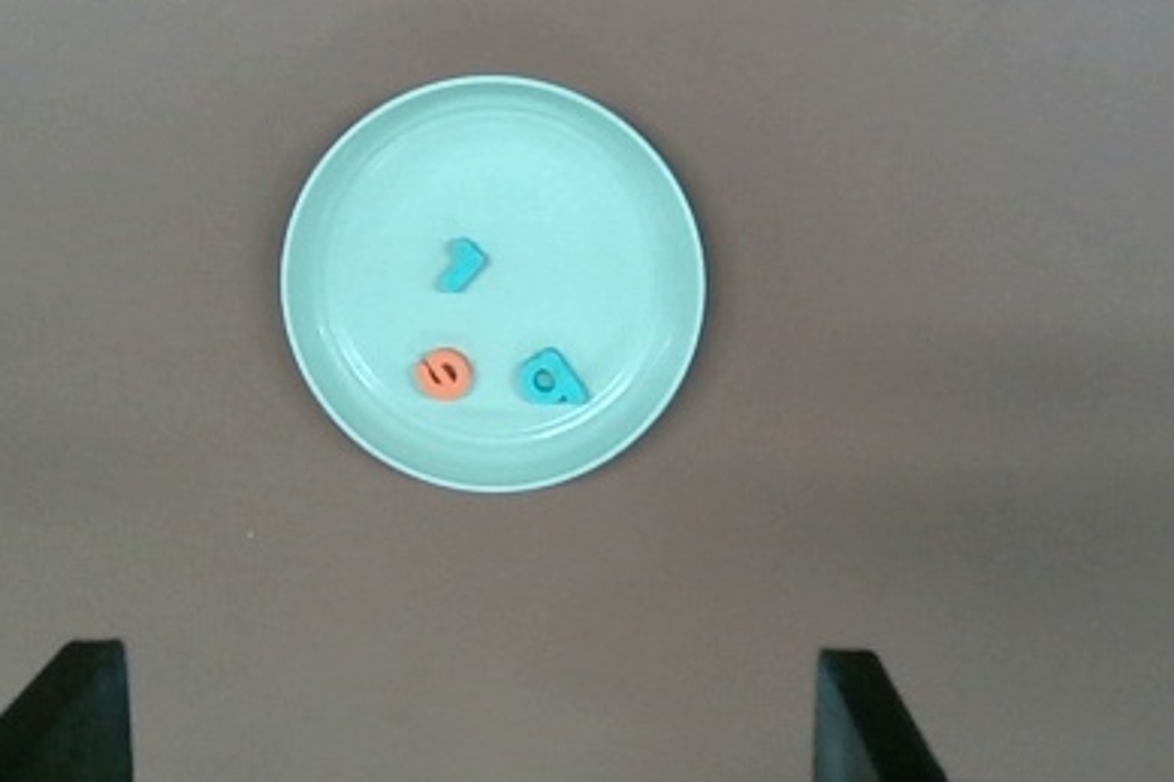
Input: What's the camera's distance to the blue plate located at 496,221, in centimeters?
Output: roughly 56.5 centimeters
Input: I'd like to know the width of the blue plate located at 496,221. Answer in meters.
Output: roughly 0.200 meters
